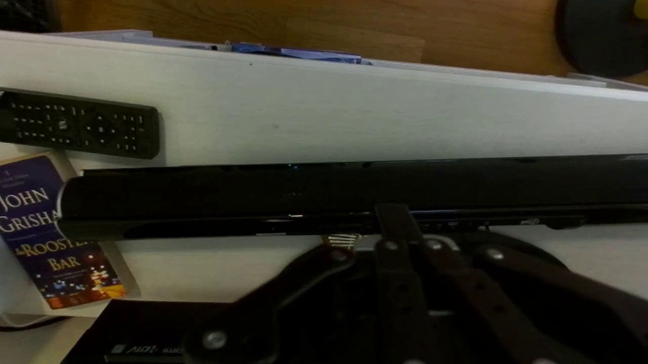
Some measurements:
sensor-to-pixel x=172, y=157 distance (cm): 42.8
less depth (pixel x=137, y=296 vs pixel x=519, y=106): pixel x=519, y=106
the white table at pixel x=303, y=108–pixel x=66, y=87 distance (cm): 25.2
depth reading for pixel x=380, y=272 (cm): 10.5
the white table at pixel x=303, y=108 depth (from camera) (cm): 40.4
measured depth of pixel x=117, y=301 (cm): 44.8
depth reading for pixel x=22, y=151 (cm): 41.8
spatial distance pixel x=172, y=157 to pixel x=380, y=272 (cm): 37.9
